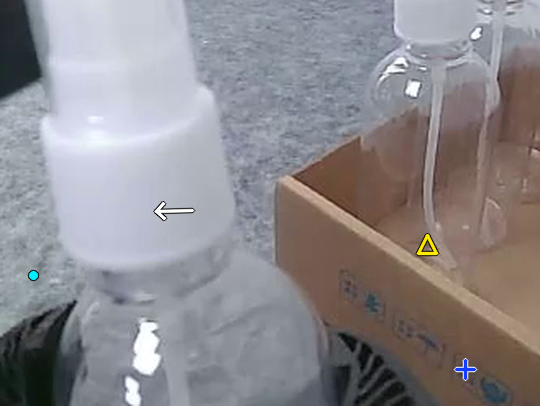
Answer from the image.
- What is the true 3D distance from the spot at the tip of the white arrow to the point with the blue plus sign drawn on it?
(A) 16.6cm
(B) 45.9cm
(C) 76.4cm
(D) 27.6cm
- (A) 16.6cm
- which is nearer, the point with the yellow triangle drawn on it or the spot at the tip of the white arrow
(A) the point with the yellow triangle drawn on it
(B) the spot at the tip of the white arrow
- (B) the spot at the tip of the white arrow
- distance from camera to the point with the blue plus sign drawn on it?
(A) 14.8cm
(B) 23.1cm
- (B) 23.1cm
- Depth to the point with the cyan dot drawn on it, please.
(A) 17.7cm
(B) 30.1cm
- (B) 30.1cm
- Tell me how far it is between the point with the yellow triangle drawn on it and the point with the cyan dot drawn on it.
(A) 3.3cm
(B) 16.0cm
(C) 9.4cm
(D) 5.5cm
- (B) 16.0cm
